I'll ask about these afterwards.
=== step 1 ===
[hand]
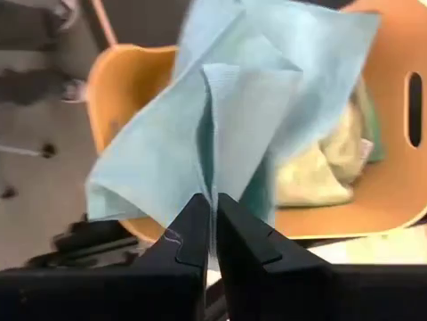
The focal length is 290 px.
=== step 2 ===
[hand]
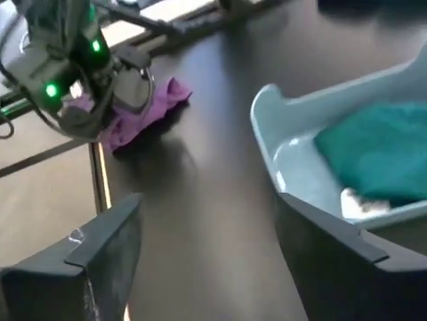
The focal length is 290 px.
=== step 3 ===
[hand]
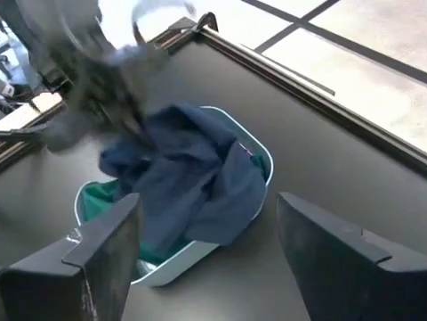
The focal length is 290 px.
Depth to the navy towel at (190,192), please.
Approximately 38.7 centimeters.
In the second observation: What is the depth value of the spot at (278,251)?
The depth is 38.4 centimeters.
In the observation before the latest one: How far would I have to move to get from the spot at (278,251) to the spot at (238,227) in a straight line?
Somewhere around 6.1 centimeters.
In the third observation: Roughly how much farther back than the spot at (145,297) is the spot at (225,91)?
Roughly 21.2 centimeters farther from the camera.
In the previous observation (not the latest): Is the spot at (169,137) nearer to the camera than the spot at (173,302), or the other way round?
That's the spot at (173,302).
